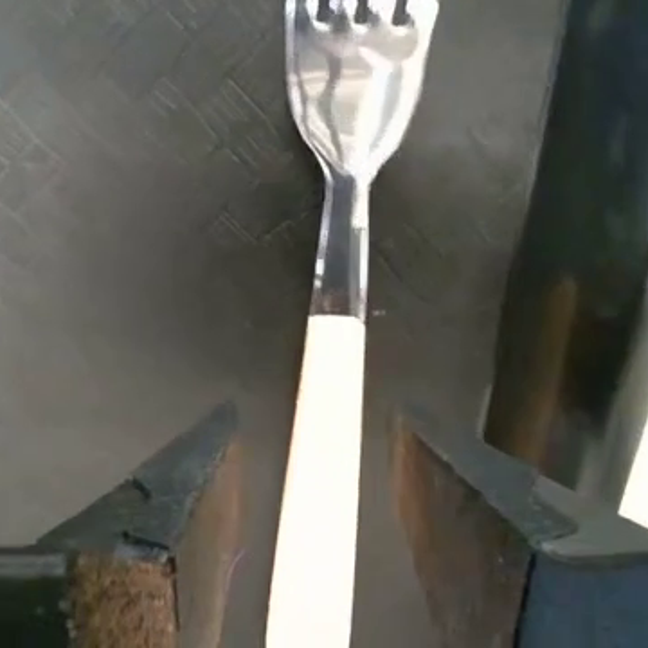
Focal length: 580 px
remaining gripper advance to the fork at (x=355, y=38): 1.3 centimeters
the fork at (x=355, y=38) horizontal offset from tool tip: 0.5 centimeters right
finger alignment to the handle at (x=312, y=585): 0.1 centimeters left; 3.7 centimeters down
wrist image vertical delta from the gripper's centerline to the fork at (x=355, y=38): 6.6 centimeters up
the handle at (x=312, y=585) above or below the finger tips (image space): below
